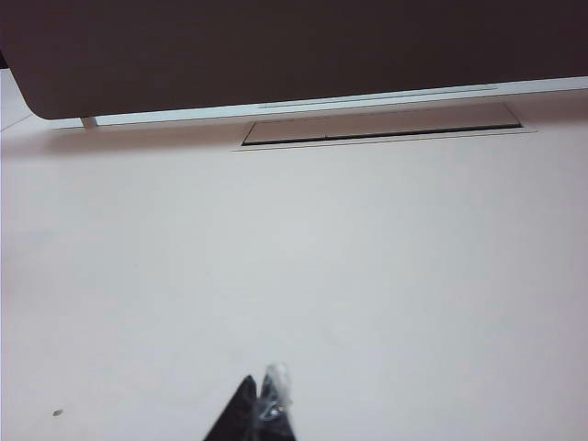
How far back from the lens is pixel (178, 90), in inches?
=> Close to 26.9 inches.
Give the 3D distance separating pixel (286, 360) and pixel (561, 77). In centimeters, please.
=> Close to 58.8 centimeters.
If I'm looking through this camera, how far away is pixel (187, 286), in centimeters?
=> It's about 34.6 centimeters away.
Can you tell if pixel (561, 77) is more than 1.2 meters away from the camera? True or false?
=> False
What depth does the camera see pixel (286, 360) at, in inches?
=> It's 10.7 inches away.
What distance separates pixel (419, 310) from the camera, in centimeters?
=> Approximately 29.3 centimeters.
